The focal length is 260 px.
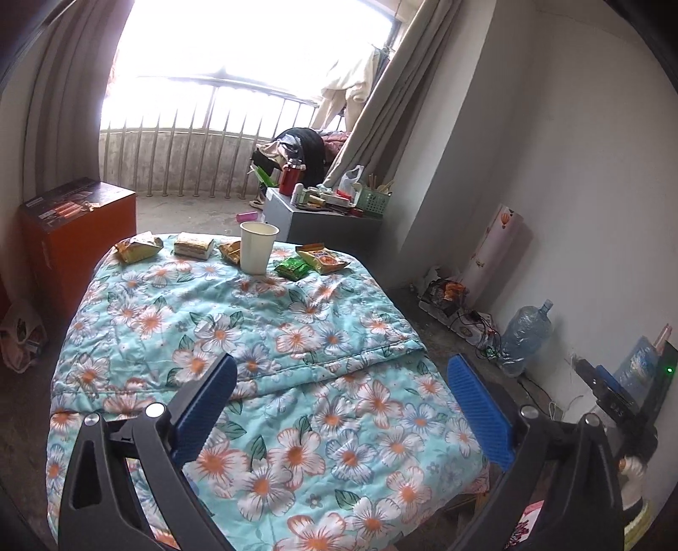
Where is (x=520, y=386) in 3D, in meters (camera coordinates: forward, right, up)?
(1.196, 1.078, -0.602)

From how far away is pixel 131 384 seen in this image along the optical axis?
0.216 metres

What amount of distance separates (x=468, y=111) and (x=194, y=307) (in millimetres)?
1510

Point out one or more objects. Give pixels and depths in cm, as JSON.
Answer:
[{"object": "floral quilt", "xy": [297, 339], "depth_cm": 37.5}]

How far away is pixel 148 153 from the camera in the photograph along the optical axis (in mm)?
1473

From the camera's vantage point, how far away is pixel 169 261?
0.402 metres

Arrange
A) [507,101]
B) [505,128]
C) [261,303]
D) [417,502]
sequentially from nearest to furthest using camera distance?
[417,502] < [261,303] < [507,101] < [505,128]

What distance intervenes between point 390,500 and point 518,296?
1.644 metres

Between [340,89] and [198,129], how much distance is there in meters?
1.192

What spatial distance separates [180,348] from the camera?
28.4 centimetres

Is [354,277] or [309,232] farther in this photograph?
[309,232]

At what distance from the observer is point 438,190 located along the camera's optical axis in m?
1.334

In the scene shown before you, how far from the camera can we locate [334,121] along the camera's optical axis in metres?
1.987

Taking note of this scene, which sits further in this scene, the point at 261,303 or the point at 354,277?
the point at 354,277

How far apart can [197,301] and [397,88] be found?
4.963 feet

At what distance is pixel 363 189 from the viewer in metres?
1.310

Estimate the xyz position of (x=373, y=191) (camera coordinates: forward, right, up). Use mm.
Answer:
(1332, 184, 507)

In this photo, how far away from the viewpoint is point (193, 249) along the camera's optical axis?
439 mm
